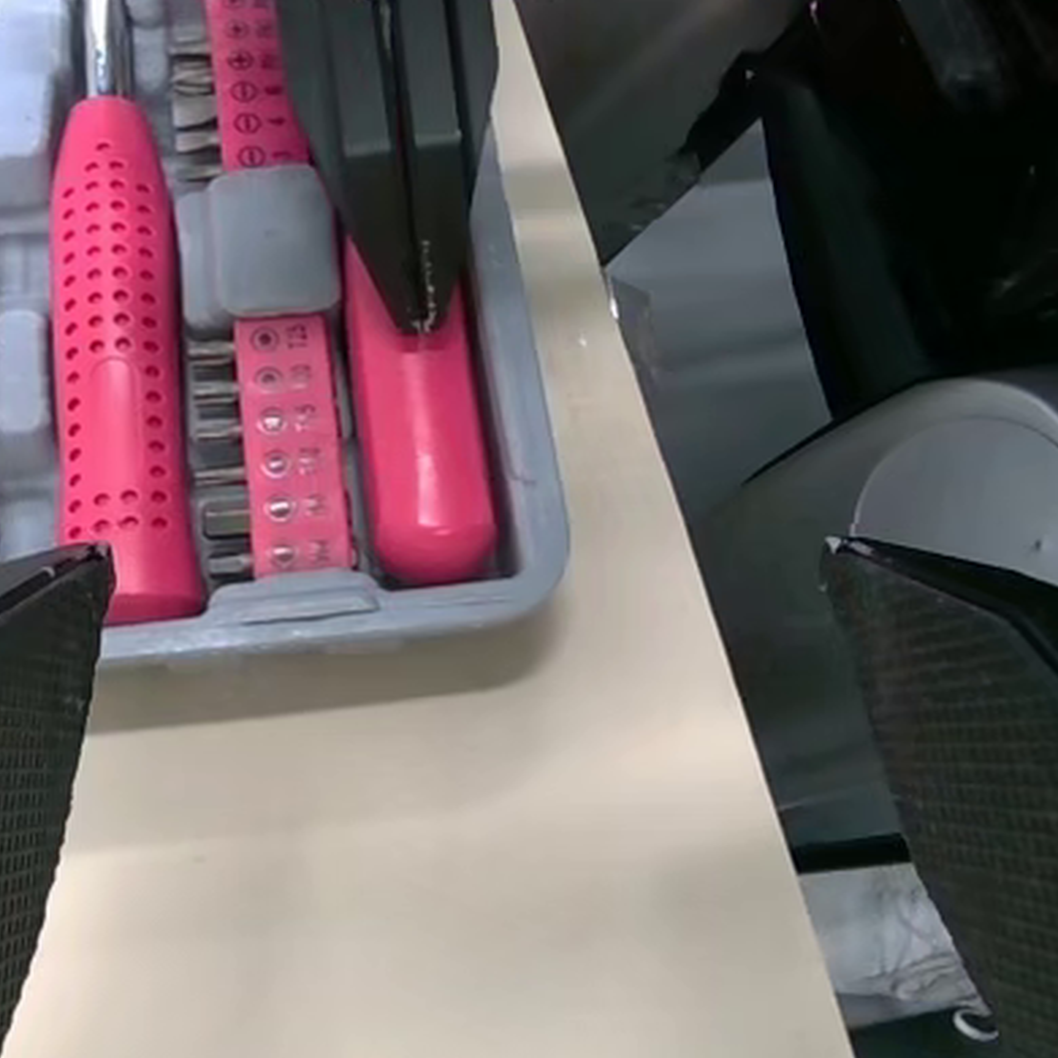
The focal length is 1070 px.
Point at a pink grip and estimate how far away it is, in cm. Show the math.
Position in the image: (115, 264)
Endpoints: (55, 365), (177, 355)
Size in pixels = sqrt((177 - 55)^2 + (365 - 355)^2) = 122 px
Real size ≈ 2.0 cm
Depth = focal length * real size / size in pixels = 1070 * 2.0 / 122 = 17.5 cm
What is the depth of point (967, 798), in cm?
8.1
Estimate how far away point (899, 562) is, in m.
0.091
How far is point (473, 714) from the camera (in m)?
0.169
